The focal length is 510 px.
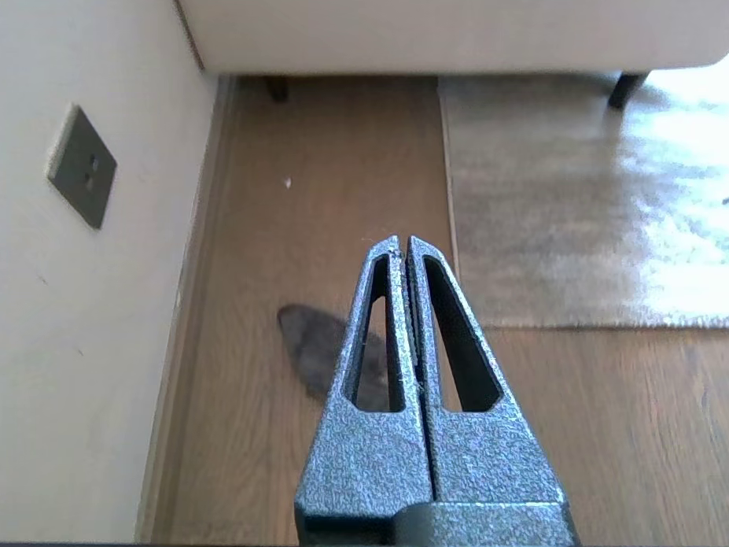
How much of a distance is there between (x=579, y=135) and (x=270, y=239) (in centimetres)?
58.9

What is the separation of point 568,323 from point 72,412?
2.164 ft

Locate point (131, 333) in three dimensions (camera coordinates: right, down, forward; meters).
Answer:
(-0.265, 0.068, 0.579)

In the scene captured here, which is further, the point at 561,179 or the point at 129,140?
the point at 561,179

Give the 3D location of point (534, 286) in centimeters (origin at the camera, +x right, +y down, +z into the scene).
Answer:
(26.5, 2.2, 80.6)

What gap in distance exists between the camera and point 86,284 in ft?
1.581

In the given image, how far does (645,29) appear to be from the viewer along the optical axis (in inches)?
29.93

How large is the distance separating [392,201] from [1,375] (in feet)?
2.082

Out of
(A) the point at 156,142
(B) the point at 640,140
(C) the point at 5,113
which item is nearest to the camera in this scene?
(C) the point at 5,113

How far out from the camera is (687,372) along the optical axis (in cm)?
75.0

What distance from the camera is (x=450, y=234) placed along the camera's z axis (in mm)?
853

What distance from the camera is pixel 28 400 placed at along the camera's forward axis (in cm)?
39.6

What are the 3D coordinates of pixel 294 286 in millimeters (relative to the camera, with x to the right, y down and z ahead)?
(-111, 21, 810)

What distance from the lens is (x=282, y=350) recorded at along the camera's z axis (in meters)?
0.761

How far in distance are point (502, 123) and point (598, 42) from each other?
214 millimetres

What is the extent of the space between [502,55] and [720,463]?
2.169 feet

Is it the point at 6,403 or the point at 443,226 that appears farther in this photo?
the point at 443,226

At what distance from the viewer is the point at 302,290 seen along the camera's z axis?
0.807m

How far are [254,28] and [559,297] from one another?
1.999ft

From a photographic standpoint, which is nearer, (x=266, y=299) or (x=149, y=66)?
(x=149, y=66)

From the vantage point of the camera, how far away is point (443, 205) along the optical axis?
2.881 ft

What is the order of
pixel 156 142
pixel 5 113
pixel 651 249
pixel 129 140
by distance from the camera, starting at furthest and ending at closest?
pixel 651 249
pixel 156 142
pixel 129 140
pixel 5 113

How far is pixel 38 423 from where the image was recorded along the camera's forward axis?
410mm
